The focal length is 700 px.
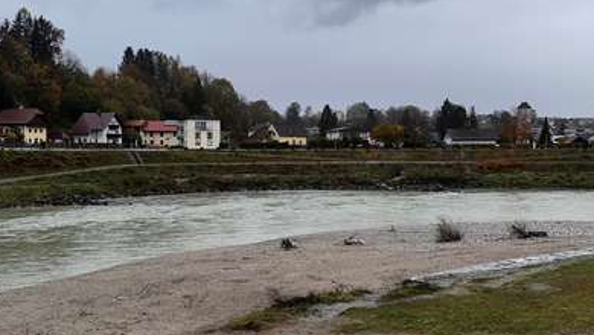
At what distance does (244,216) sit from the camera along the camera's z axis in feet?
134

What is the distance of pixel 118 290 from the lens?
1855 cm

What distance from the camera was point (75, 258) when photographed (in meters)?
25.9

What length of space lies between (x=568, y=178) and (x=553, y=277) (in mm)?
53004

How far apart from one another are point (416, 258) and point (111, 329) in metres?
11.3

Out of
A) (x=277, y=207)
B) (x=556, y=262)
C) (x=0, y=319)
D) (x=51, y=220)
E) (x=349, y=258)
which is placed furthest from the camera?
(x=277, y=207)

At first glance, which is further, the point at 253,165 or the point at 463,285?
the point at 253,165

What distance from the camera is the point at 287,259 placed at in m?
23.2

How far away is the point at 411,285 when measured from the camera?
687 inches

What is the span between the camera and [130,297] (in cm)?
1758

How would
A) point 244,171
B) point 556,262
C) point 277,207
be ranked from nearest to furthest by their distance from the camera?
point 556,262
point 277,207
point 244,171

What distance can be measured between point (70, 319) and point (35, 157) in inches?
2201

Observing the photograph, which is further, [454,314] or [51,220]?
[51,220]

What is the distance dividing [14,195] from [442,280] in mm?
38385

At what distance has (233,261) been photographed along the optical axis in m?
23.4

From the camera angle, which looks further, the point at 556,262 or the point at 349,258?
the point at 349,258

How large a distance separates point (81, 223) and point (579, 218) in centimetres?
2688

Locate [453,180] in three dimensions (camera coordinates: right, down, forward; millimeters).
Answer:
(15171, 1263, 67925)

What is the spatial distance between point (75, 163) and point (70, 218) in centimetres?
3131

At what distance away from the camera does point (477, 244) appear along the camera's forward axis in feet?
85.7

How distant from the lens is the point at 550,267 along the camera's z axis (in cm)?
1894

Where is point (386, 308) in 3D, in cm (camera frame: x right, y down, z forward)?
(191, 303, 1498)

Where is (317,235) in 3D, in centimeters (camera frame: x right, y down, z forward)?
(92, 303, 3125)
